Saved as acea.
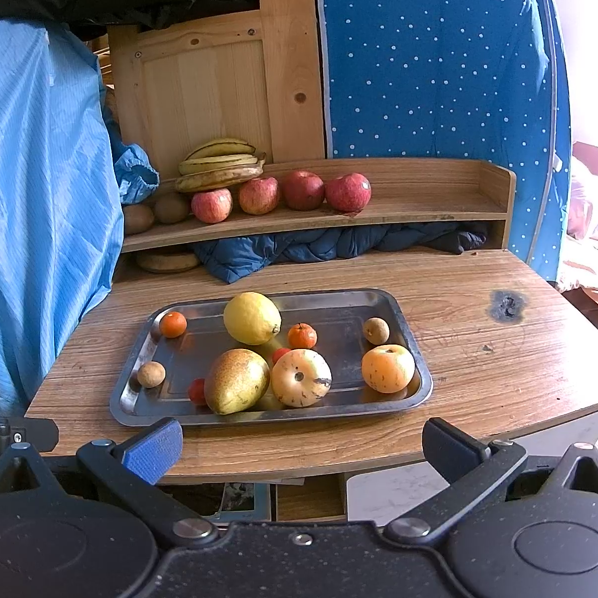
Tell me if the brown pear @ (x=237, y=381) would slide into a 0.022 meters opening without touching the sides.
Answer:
No
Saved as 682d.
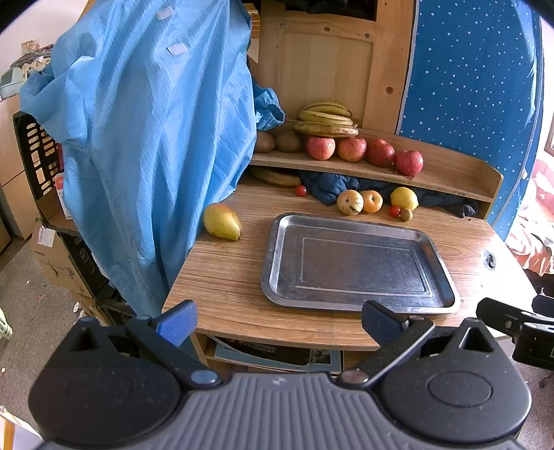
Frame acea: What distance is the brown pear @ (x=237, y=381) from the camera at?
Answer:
About 0.299 meters
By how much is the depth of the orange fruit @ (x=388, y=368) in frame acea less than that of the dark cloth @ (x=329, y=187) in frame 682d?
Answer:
0.218 meters
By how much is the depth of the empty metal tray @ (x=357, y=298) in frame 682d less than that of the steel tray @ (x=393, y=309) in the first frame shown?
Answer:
0.083 meters
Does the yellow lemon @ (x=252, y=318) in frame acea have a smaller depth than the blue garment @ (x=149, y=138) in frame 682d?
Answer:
No
